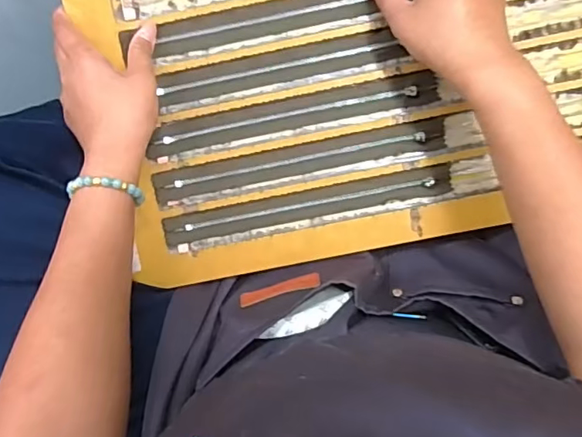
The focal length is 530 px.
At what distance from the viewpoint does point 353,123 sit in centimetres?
46.0

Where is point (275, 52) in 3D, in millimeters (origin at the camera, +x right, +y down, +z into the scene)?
(-14, -144, 451)

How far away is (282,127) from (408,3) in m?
0.141

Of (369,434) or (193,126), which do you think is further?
(193,126)

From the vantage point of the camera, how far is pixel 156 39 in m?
0.445

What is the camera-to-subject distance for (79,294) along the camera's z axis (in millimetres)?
352

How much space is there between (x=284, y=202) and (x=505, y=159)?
0.188 meters

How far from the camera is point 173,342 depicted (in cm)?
43.7

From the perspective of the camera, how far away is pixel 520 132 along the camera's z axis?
354mm

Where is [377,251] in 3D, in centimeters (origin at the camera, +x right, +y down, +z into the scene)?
(7.9, 3.0, 48.4)

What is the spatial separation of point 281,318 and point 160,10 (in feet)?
0.913

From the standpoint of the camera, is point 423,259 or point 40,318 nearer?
point 40,318

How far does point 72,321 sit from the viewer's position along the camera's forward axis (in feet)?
1.122

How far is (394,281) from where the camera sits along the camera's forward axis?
1.515ft

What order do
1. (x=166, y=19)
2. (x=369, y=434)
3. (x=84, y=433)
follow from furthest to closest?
(x=166, y=19) > (x=84, y=433) > (x=369, y=434)

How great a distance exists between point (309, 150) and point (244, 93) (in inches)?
2.96

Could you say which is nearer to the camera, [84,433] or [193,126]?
[84,433]

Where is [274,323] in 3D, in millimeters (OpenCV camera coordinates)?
(-13, 81, 407)

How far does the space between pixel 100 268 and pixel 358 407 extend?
0.209m

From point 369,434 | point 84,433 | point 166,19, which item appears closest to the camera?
point 369,434

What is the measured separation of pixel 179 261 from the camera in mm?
470

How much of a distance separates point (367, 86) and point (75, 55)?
24.1cm

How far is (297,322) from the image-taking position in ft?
1.326
